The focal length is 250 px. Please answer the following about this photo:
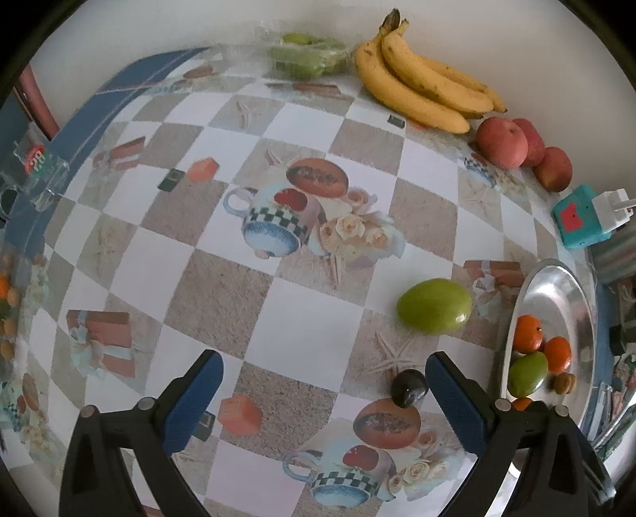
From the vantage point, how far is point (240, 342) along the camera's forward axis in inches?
5.90

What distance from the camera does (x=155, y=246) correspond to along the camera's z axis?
0.16m

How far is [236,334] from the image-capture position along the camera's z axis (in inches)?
5.94

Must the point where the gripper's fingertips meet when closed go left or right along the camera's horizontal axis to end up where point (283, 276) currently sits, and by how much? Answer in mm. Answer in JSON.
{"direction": "left", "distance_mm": 26}

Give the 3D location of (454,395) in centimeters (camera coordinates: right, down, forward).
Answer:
(5.1, 4.4, 7.6)

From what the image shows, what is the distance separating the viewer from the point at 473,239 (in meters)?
0.19

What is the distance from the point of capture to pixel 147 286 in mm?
150

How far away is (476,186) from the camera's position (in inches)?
8.34

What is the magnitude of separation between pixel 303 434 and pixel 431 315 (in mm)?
113

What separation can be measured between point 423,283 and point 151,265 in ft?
0.65

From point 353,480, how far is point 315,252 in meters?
0.17

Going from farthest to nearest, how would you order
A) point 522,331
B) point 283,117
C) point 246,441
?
point 283,117
point 522,331
point 246,441

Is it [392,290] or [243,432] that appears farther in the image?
[392,290]

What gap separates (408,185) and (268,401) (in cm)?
20.5

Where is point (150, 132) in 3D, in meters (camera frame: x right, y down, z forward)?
(-0.193, -0.166, 0.185)

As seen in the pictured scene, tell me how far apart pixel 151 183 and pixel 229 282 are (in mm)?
132

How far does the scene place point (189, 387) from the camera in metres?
0.07

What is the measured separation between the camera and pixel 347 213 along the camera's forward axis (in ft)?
0.60

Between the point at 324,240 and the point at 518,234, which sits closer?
the point at 324,240

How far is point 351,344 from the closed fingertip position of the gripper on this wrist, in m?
0.04

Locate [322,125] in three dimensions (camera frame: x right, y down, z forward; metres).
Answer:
(0.001, -0.153, 0.206)

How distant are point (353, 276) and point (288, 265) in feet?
0.15

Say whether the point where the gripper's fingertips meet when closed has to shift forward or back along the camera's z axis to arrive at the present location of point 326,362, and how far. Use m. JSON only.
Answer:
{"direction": "forward", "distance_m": 0.023}

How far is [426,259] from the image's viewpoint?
0.594ft

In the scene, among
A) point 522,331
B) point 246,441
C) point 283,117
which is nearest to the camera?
point 246,441

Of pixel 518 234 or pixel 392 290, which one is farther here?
pixel 518 234

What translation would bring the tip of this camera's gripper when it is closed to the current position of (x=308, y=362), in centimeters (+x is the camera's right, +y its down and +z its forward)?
(-0.9, 1.9, 2.1)
